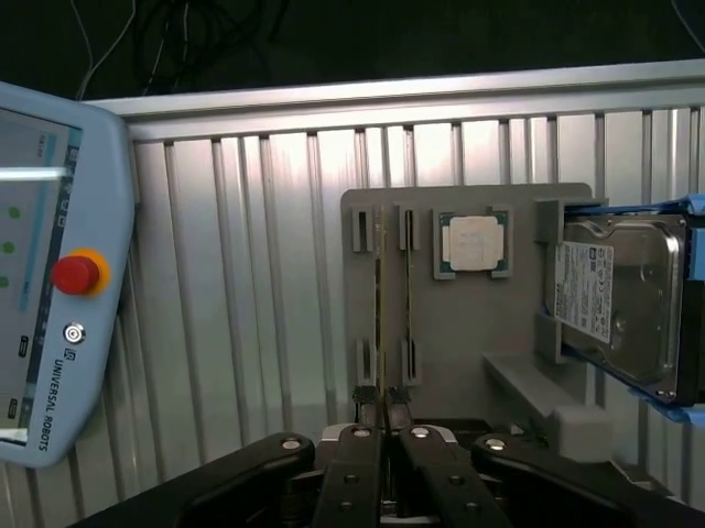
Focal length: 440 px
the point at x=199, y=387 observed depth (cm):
38.4
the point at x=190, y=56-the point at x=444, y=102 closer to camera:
point at x=444, y=102
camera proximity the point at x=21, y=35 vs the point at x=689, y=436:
point at x=689, y=436
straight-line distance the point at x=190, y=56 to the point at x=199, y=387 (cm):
105.8
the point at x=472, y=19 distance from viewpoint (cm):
112.1
